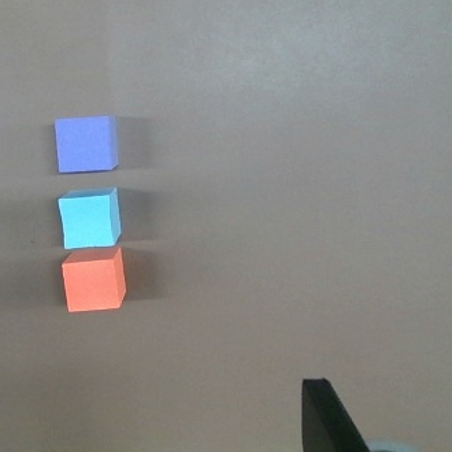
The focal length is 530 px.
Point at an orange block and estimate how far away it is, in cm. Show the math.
Position in the image: (93, 277)
Opposite edges: (65, 282), (123, 276)
Size in pixels = sqrt((123 - 65)^2 + (282 - 276)^2) = 58 px
Actual size ≈ 6.9 cm
Distance = focal length * actual size / size in pixels = 530 * 6.9 / 58 = 63.1 cm
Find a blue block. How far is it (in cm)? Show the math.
Position in the image: (85, 139)
Opposite edges: (56, 146), (116, 142)
Size in pixels = sqrt((116 - 56)^2 + (146 - 142)^2) = 60 px
Actual size ≈ 6.9 cm
Distance = focal length * actual size / size in pixels = 530 * 6.9 / 60 = 61.0 cm
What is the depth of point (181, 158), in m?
0.661
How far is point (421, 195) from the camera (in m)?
0.656
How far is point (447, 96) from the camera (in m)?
0.635
